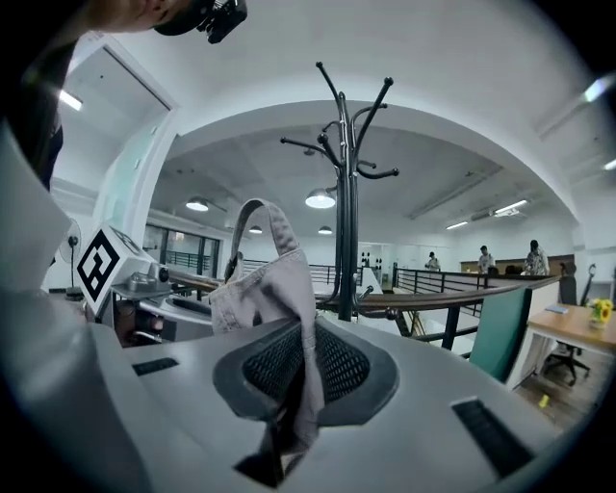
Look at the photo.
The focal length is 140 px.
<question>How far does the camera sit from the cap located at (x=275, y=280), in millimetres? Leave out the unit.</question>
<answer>104</answer>
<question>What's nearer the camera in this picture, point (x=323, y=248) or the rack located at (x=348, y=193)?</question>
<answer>rack located at (x=348, y=193)</answer>
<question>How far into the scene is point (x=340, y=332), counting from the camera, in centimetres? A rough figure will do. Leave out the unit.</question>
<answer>8</answer>
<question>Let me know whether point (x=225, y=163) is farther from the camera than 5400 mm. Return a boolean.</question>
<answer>False</answer>
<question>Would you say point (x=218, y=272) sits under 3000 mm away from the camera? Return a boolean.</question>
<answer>False</answer>
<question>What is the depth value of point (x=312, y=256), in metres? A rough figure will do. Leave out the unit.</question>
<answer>5.83</answer>
